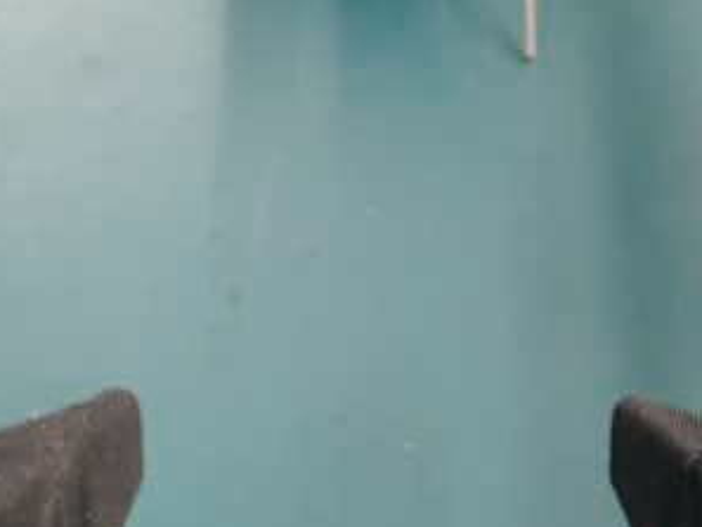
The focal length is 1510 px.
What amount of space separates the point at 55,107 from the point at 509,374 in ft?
0.351

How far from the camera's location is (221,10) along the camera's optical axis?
32.1cm

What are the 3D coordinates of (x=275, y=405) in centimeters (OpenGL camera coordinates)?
(-1.4, -2.6, -27.3)

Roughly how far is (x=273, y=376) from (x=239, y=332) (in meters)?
0.011

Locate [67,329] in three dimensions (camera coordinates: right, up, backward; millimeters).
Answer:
(-53, -12, -280)

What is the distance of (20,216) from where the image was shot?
0.292 metres

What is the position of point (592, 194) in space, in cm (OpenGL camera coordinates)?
(4.8, 1.4, -30.0)

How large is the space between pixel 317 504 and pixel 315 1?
4.54 inches

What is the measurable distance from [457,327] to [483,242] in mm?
20

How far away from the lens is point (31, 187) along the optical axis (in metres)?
0.296

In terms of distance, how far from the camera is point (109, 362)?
27.6 centimetres

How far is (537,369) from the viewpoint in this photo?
10.97 inches

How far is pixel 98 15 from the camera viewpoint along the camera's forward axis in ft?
1.048

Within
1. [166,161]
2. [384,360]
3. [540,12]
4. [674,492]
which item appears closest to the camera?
[674,492]

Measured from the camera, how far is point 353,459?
26.8cm

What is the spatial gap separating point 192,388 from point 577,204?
3.34 inches

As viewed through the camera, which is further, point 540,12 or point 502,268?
point 540,12

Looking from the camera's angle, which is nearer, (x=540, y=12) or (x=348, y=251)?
(x=348, y=251)

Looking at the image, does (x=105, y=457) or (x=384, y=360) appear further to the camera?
(x=384, y=360)

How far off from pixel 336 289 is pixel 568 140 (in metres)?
0.059

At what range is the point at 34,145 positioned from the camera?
0.988 feet

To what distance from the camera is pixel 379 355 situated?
279mm

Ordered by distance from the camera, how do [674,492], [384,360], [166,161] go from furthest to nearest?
[166,161] > [384,360] > [674,492]
